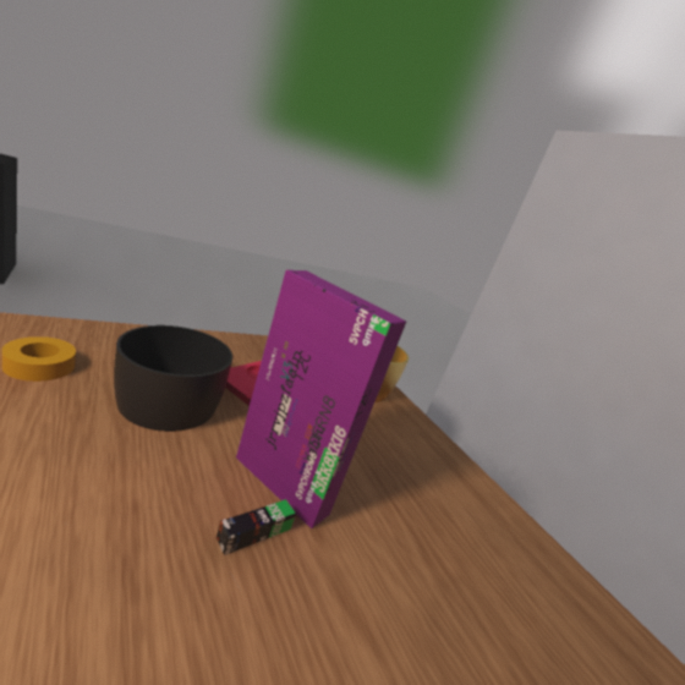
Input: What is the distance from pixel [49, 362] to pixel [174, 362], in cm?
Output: 11.5
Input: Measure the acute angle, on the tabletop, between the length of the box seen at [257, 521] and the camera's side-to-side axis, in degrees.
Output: 38
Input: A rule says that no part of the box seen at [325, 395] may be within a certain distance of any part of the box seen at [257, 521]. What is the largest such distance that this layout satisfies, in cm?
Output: 1.1
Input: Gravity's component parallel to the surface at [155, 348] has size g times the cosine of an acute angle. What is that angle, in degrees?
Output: 3
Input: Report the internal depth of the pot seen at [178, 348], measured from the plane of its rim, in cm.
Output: 5.9
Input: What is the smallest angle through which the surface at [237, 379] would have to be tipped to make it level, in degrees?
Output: 1
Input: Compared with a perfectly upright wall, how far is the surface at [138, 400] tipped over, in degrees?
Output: 4
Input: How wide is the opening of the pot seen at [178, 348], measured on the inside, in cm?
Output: 10.2
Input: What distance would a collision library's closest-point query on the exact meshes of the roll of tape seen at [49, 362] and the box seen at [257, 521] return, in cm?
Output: 24.6
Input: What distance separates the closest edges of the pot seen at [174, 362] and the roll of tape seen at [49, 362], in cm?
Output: 5.3
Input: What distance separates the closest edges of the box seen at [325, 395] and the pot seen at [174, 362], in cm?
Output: 5.1
